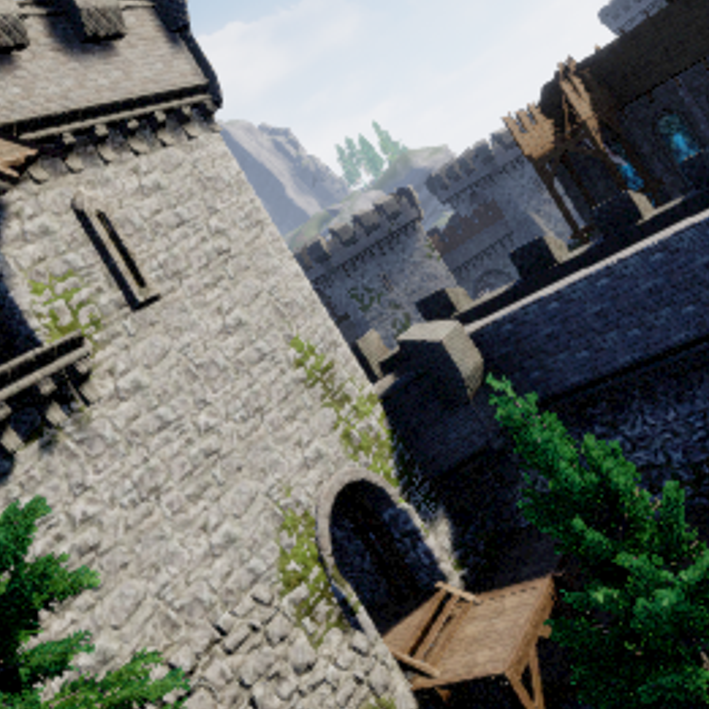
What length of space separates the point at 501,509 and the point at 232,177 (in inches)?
450

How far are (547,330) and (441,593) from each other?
732cm

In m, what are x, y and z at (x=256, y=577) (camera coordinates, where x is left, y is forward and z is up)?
(1.98, 17.88, -4.29)

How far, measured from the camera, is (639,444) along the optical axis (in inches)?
954

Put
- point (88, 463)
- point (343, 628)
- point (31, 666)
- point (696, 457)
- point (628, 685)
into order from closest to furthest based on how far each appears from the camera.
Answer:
point (31, 666)
point (628, 685)
point (88, 463)
point (343, 628)
point (696, 457)

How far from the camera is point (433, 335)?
75.9ft

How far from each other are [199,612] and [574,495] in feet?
24.7

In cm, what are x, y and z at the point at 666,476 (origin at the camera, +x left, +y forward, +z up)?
(-834, 2425, -312)

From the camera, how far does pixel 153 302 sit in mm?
18377

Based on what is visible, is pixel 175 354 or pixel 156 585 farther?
pixel 175 354

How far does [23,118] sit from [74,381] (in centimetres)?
554

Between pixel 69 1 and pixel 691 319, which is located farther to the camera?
pixel 691 319

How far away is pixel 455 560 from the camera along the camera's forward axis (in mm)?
22556

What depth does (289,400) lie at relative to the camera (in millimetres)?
20402

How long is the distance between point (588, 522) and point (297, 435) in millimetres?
7988

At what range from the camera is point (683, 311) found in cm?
2172

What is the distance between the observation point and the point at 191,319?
62.4 ft

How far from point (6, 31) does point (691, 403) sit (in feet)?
61.3

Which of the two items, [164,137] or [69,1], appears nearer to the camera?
[69,1]

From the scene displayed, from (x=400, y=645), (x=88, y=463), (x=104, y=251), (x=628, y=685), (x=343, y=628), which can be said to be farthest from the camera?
(x=400, y=645)

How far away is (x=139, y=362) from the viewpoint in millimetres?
17564

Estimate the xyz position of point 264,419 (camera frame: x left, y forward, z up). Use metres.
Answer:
(2.03, 19.60, -1.34)

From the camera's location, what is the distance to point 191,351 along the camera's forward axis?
1870 centimetres
